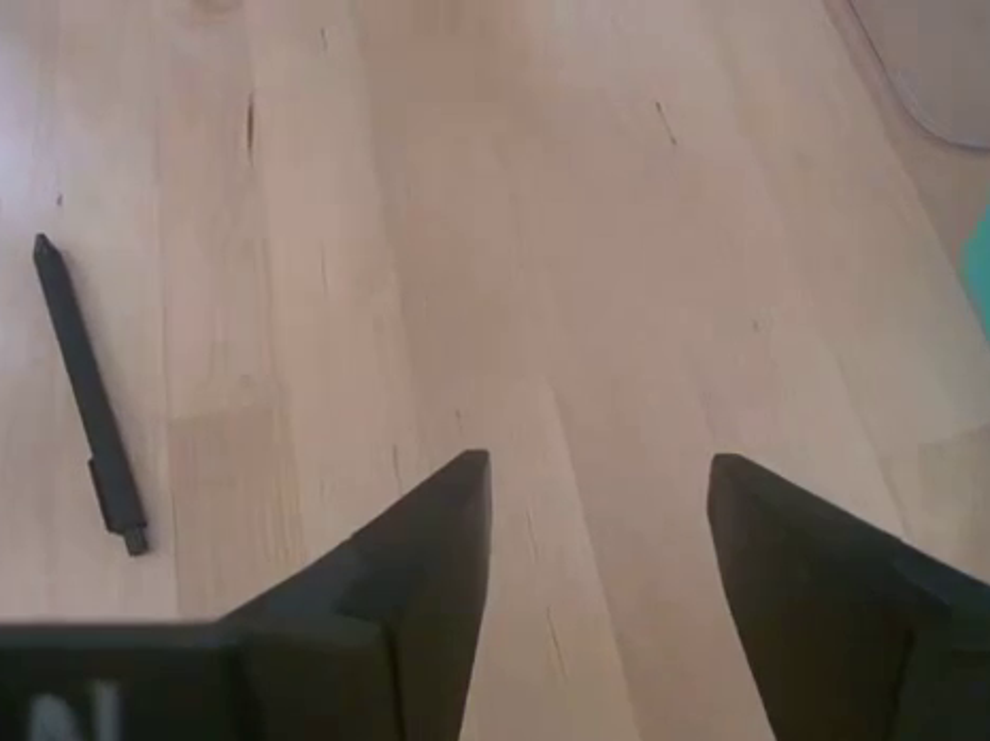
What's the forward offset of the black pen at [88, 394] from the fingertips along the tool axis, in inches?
5.7 in
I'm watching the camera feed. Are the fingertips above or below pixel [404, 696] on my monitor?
above
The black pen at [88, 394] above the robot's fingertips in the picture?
yes
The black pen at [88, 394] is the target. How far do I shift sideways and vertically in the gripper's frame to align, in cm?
left 18.3 cm; down 3.9 cm
